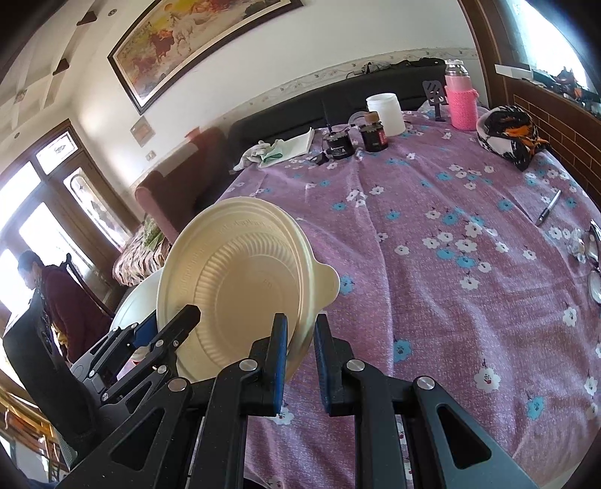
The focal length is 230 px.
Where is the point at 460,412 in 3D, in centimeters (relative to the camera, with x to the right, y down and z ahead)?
(5.1, 4.7, 4.6)

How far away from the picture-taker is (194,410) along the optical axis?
6.0 centimetres

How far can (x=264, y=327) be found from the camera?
0.572 feet

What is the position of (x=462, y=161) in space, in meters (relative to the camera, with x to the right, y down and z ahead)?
(0.313, -0.186, 0.323)

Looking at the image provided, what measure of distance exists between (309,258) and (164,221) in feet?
5.042

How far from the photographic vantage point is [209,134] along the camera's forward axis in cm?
165.8

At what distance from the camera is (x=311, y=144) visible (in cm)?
66.8

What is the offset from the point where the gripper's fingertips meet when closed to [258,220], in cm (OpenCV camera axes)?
(-3.0, -6.6, 3.9)

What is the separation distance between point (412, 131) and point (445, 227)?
15.23 inches

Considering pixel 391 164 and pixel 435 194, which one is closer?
pixel 435 194

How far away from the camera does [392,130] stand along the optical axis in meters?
0.486

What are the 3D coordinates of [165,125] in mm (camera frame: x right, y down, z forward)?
(-1360, -1394, 1810)

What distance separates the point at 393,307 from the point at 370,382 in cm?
17.5

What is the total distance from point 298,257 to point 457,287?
18.5 cm

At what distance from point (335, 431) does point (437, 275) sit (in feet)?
0.622

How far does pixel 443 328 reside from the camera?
18.1 cm

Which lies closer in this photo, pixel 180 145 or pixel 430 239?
pixel 430 239

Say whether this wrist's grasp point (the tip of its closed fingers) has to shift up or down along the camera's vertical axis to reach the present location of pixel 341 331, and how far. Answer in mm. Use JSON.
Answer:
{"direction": "down", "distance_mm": 39}

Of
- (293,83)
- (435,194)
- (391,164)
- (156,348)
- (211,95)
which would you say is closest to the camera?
(156,348)

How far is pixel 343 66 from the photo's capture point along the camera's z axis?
4.047 feet

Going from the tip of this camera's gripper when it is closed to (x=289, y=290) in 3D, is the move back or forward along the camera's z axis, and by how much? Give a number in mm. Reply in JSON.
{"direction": "forward", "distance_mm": 40}

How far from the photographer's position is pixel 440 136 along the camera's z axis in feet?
1.348

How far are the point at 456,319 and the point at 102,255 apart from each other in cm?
348.0

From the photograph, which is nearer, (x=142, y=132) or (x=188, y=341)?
(x=188, y=341)

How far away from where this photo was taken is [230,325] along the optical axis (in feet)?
0.615

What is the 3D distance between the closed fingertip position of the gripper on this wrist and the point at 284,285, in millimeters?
48

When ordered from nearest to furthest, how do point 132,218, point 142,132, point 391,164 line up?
point 391,164, point 142,132, point 132,218
